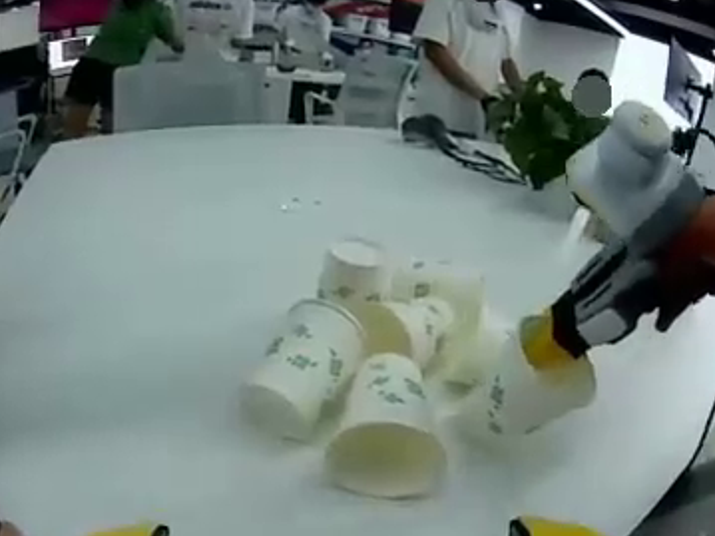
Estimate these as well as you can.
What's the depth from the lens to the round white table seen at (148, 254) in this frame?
46.8 cm
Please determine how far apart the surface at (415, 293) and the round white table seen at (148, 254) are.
31.7 cm
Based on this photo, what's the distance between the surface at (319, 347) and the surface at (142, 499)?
16.0 cm
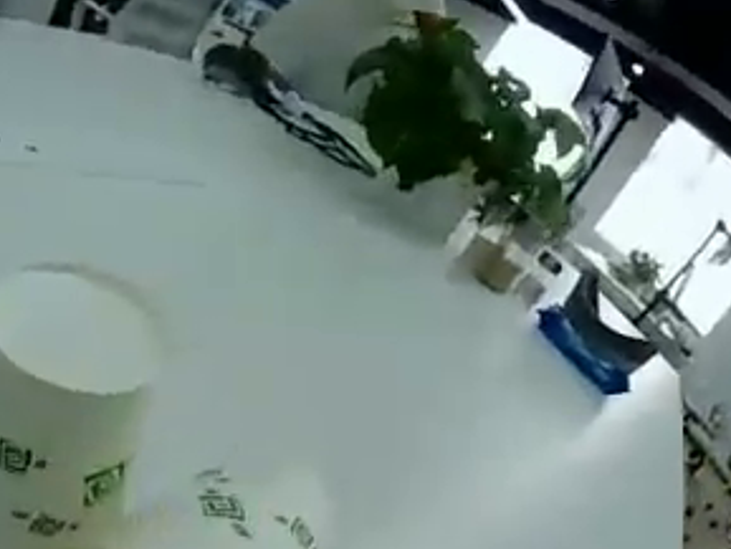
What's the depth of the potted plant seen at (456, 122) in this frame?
69.5 cm
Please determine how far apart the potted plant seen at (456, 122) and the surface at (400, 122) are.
9.2 cm
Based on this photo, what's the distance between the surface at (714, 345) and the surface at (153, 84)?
533.8 cm
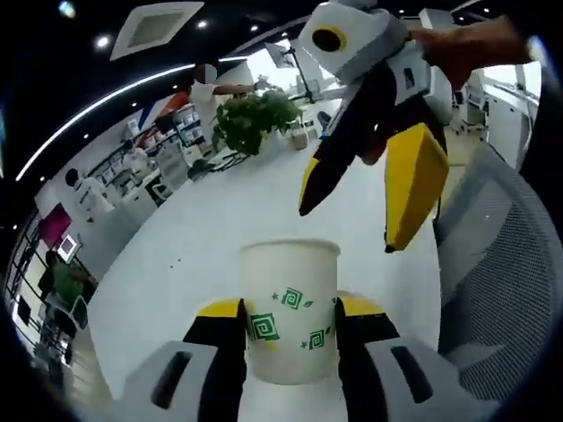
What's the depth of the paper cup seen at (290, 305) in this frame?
8.5 cm
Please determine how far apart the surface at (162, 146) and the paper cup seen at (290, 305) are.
534.2 cm
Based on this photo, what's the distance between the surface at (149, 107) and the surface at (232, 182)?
538.4 cm
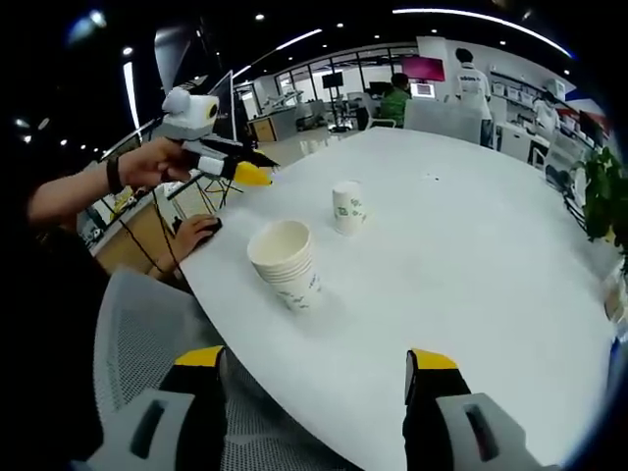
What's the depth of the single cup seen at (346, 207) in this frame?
34.4 cm
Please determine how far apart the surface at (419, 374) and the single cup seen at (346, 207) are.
30.1 cm
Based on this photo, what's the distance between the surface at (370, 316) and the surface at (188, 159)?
32.1 cm
